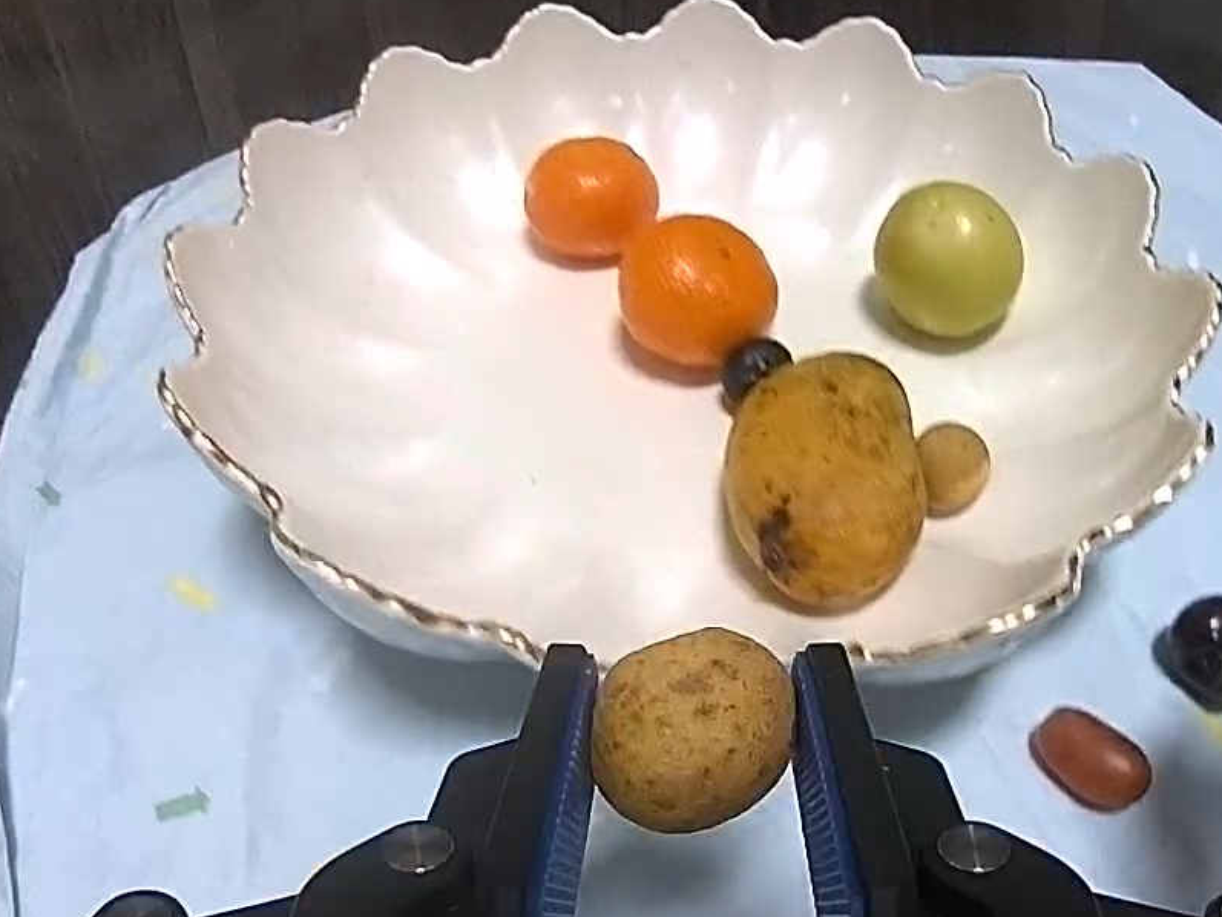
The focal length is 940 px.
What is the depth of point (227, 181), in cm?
36.9
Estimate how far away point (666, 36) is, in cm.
33.7
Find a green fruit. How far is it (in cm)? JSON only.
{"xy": [946, 258], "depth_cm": 26.7}
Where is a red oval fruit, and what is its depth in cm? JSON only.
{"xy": [1089, 759], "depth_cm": 18.9}
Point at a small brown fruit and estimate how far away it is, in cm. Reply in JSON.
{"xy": [693, 729], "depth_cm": 10.2}
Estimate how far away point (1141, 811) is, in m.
0.19
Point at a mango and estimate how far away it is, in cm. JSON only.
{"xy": [828, 480], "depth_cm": 20.7}
